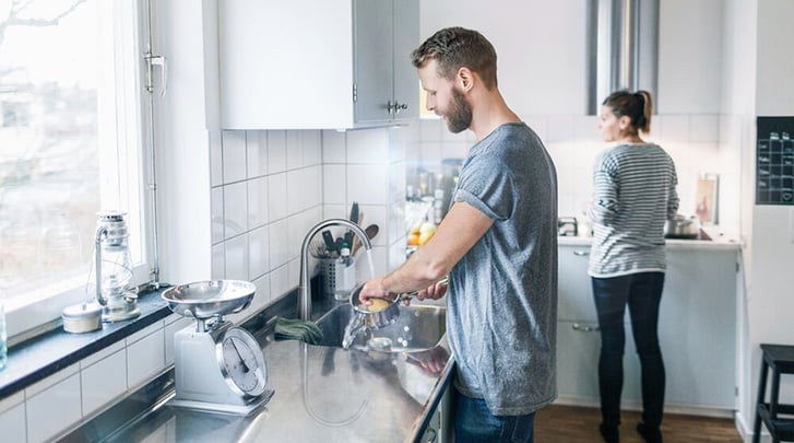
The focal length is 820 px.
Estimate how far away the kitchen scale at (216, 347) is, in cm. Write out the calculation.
Edge pixels: (219, 279), (219, 412)
Actual span ≈ 30.1 cm
Apparent span = 412 − 279 = 133 px
Depth = focal length × actual span / apparent span = 820 × 30.1 / 133 = 185.6 cm
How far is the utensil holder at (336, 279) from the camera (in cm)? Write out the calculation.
Edge pixels: (339, 256), (339, 300)
Actual span ≈ 15.8 cm
Apparent span = 300 − 256 = 44 px
Depth = focal length × actual span / apparent span = 820 × 15.8 / 44 = 294.5 cm
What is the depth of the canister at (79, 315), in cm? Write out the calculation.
Edge pixels: (61, 317), (102, 317)
Actual span ≈ 8.5 cm
Apparent span = 102 − 61 = 41 px
Depth = focal length × actual span / apparent span = 820 × 8.5 / 41 = 170.0 cm
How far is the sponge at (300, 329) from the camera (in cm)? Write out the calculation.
Edge pixels: (273, 327), (322, 334)
Actual span ≈ 14.8 cm
Apparent span = √((322 − 273)² + (334 − 327)²) = 49 px
Depth = focal length × actual span / apparent span = 820 × 14.8 / 49 = 247.7 cm
